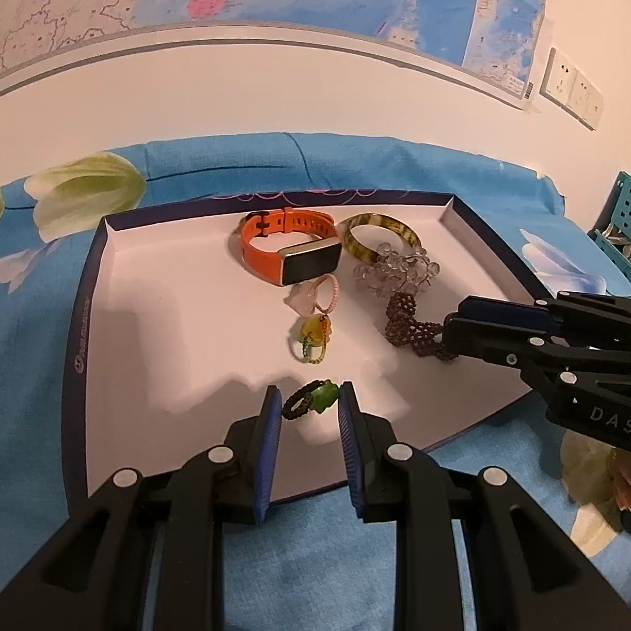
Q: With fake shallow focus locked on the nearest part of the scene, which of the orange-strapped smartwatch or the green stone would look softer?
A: The orange-strapped smartwatch.
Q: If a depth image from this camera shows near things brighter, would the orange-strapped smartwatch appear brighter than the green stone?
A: No.
